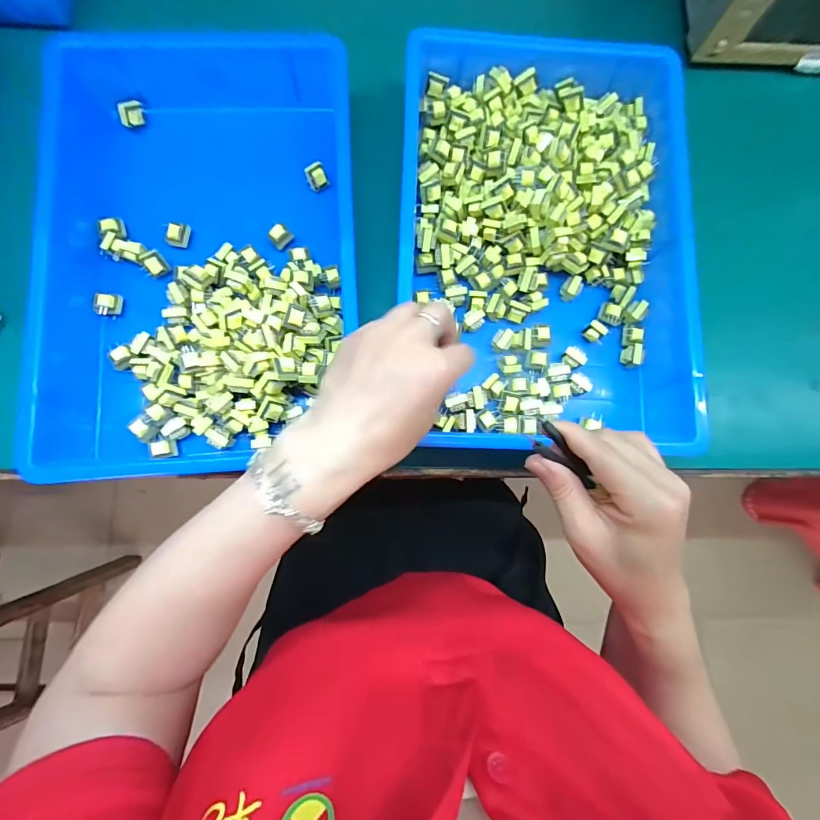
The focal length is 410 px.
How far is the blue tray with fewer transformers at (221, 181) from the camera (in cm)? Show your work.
Edges: (184, 34), (184, 474)
Real size ≈ 38.9 cm
Size in pixels = 474 - 34 = 440 px
Distance = focal length * real size / size in pixels = 410 * 38.9 / 440 = 36.2 cm
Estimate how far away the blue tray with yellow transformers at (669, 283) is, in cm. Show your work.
Edges: (561, 40), (564, 419)
Real size ≈ 34.2 cm
Size in pixels = sqrt((564 - 561)^2 + (419 - 40)^2) = 379 px
Distance = focal length * real size / size in pixels = 410 * 34.2 / 379 = 37.0 cm
